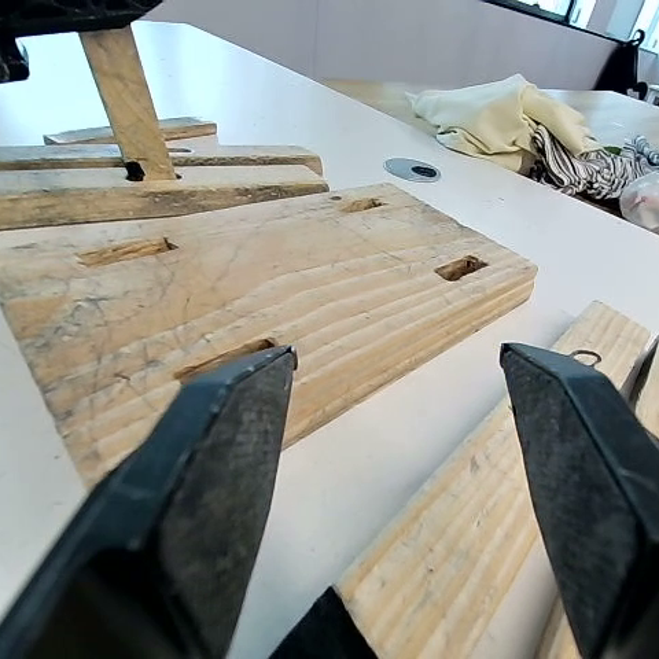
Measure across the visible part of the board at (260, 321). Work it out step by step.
True span ≈ 23.1 cm
Edges: (29, 365), (535, 270)
Span in pixels = √((535 − 29)² + (365 − 270)²) = 515 px
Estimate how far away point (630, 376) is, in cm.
20.9
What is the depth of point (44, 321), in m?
0.14
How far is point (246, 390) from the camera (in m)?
0.07
